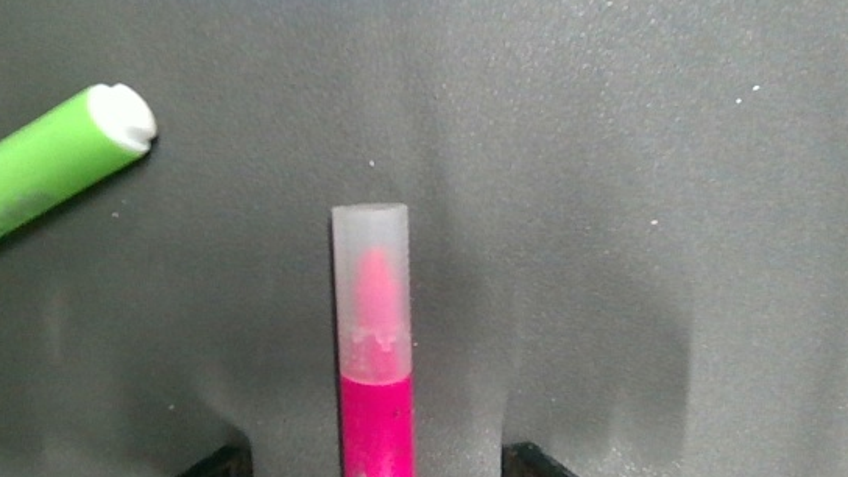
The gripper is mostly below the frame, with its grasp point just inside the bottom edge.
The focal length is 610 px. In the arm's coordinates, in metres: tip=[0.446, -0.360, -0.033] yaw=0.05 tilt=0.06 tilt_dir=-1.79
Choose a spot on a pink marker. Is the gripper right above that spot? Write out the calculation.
Pink marker: at (376, 426)
Where the gripper would land: (387, 472)
Error right in the image ~ 0.001 m
Error up in the image ~ 0.029 m
Image right, in the arm's axes = (cos(yaw), sin(yaw)) = (cos(0.05), sin(0.05)) = (0.999, 0.050)
Image up, in the arm's axes = (-sin(yaw), cos(yaw)) = (-0.050, 0.999)
Move = error right * image right + error up * image up = 0.001 * (0.999, 0.050) + 0.029 * (-0.050, 0.999) = (0.000, 0.029) m
Target = tip + move = (0.446, -0.360) + (0.000, 0.029) = (0.446, -0.331) m
Distance to move = sqrt(0.000**2 + 0.029**2) = 0.029 m
Lined up (within 0.02 m)? 0.029 >= 0.02, so no
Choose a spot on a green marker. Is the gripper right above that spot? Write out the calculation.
Green marker: at (14, 184)
Where the gripper would land: (387, 472)
Error right in the image ~ -0.067 m
Error up in the image ~ 0.081 m
Image right, in the arm's axes = (cos(yaw), sin(yaw)) = (cos(0.05), sin(0.05)) = (0.999, 0.050)
Image up, in the arm's axes = (-sin(yaw), cos(yaw)) = (-0.050, 0.999)
Move = error right * image right + error up * image up = -0.067 * (0.999, 0.050) + 0.081 * (-0.050, 0.999) = (-0.071, 0.078) m
Target = tip + move = (0.446, -0.360) + (-0.071, 0.078) = (0.375, -0.282) m
Distance to move = sqrt((-0.071)**2 + 0.078**2) = 0.105 m
Lined up (within 0.02 m)? 0.105 >= 0.02, so no
